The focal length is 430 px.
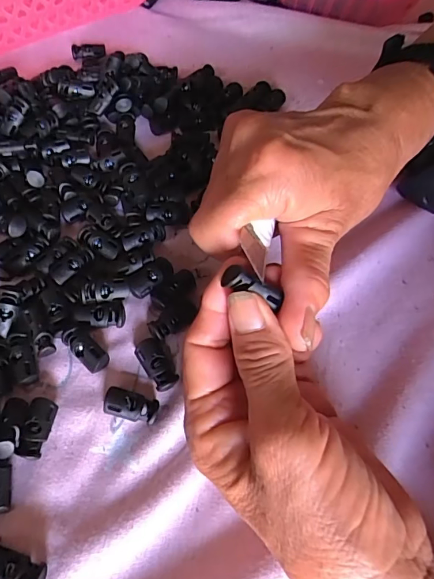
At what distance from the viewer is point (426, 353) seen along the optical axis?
24.7cm

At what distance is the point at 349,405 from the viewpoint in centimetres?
23.5

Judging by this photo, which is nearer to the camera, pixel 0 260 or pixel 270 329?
pixel 270 329

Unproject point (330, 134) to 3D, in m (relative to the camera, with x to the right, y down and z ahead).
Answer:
(0.054, -0.075, 0.205)

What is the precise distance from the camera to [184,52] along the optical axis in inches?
13.71

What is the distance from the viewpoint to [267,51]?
35.3cm

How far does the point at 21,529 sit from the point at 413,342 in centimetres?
22.1

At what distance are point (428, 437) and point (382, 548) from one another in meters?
0.096

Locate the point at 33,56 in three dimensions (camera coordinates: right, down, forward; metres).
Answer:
(-0.150, -0.191, 0.323)

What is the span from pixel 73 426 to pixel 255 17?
0.350 m

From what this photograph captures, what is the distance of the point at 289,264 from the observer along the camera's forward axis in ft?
0.621

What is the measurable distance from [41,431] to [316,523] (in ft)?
0.427

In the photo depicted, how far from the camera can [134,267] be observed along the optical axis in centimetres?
24.7

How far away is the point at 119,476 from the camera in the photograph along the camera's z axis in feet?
0.679

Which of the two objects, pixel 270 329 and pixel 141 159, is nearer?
pixel 270 329

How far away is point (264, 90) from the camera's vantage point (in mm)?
328

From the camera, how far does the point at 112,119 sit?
305mm

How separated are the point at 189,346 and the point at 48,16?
0.287 meters

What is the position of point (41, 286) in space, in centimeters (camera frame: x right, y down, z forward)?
(-10.1, -0.2, 23.6)

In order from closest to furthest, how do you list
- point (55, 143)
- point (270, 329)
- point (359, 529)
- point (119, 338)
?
point (359, 529), point (270, 329), point (119, 338), point (55, 143)

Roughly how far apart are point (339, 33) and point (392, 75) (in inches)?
6.03

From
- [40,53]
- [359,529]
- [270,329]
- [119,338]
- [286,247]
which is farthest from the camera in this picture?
[40,53]

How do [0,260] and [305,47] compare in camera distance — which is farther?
[305,47]
